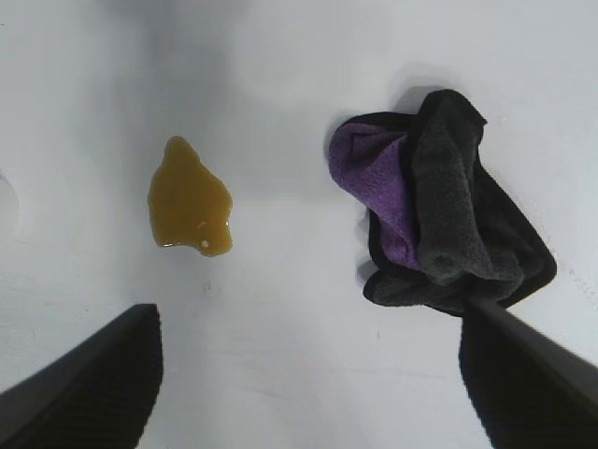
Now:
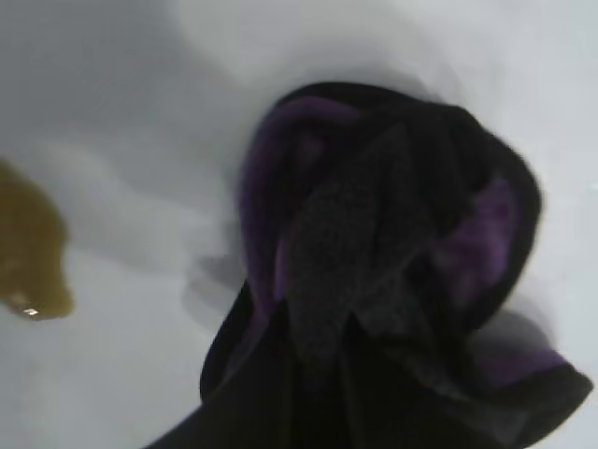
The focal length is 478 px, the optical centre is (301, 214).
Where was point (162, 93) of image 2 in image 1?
[252, 132]
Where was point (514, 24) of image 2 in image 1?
[412, 75]
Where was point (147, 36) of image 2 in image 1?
[244, 107]
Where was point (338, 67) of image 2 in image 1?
[332, 107]
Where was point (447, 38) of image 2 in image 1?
[381, 86]
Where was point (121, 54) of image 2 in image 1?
[233, 117]
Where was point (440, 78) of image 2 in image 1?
[381, 105]
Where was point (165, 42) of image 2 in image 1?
[252, 108]
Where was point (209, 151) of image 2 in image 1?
[275, 157]
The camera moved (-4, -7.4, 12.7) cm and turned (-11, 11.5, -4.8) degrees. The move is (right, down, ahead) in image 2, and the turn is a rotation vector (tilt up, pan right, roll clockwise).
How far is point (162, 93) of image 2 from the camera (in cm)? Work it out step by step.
Same point in image 1: (252, 132)
Lens distortion: small
Without the rotation = (252, 132) rotated by (11, -11.5, 4.8) degrees = (158, 19)
Disparity in y = 19 - 93 = -74 px
Pixels from centre = 19 - 214 = -195 px
Depth = (focal length × move down - pixels from centre × move ahead) / disparity = (478 × (-7.4) - (-195) × 12.7) / (-74) = (-3537.2 - (-2476.5)) / (-74) = -1060.7 / (-74) = 14.3 cm
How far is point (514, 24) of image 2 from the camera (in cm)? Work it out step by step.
Same point in image 1: (412, 75)
Lens distortion: small
Without the rotation = (412, 75) rotated by (11, -11.5, 4.8) degrees = (334, -19)
Disparity in x = 334 - 514 = -180 px
Pixels from centre = 334 - 301 = 33 px
Depth = (focal length × move right - pixels from centre × move ahead) / disparity = (478 × (-4) - 33 × 12.7) / (-180) = (-1912 - 419.1) / (-180) = -2331.1 / (-180) = 13.0 cm
